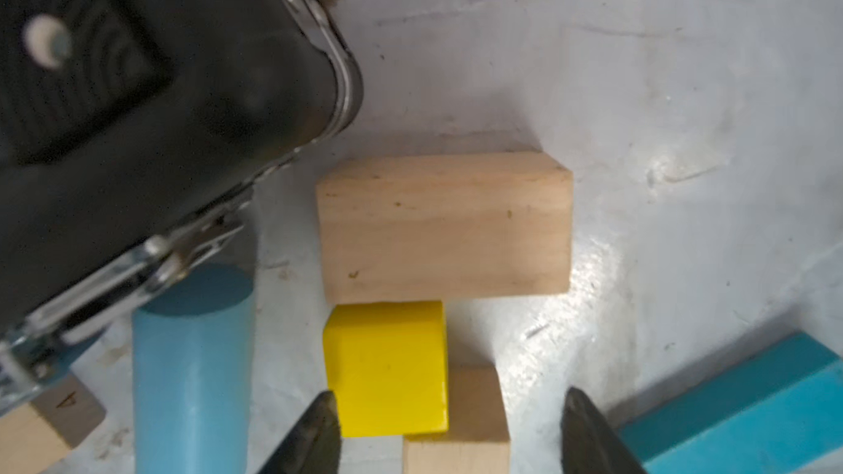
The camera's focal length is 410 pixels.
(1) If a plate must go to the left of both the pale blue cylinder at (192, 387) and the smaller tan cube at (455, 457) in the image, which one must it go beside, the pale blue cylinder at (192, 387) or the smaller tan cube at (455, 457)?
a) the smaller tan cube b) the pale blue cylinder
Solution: b
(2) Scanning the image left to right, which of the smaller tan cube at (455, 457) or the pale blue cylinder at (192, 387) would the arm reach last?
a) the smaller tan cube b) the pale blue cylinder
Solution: a
